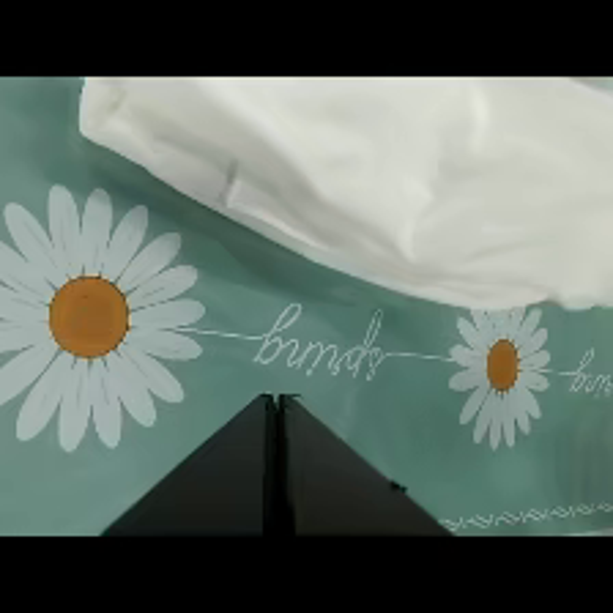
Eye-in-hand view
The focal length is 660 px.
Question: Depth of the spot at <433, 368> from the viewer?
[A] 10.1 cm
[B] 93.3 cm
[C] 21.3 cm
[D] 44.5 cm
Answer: D

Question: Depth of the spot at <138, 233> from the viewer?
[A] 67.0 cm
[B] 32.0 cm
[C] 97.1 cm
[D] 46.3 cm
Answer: B

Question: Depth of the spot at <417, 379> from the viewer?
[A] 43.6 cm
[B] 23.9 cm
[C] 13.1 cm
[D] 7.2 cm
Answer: A

